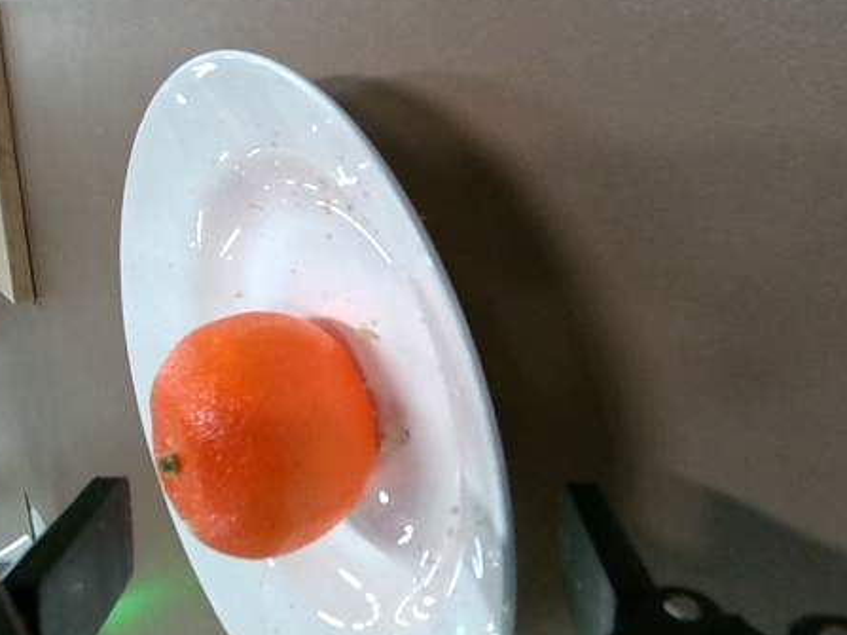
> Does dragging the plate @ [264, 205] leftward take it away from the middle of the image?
Yes
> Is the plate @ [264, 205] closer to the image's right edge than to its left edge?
No
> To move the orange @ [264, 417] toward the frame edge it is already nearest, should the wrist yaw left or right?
Right
